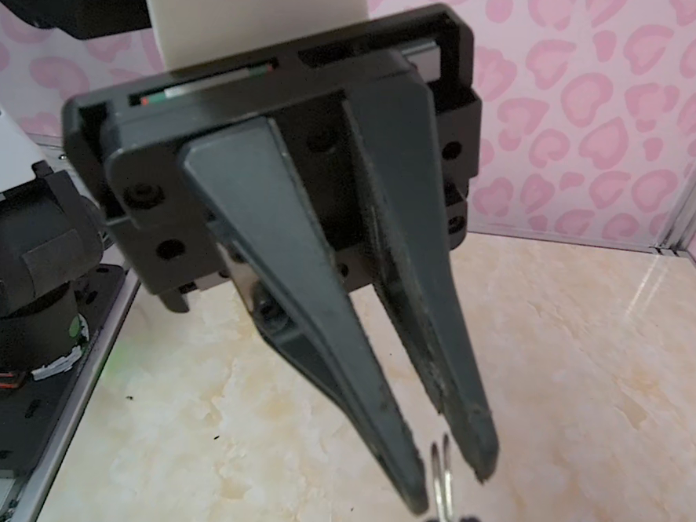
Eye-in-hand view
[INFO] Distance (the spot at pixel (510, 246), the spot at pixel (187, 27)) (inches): 23.8
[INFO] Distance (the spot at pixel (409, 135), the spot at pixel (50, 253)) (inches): 13.5
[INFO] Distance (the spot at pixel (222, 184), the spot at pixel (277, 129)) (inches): 0.7
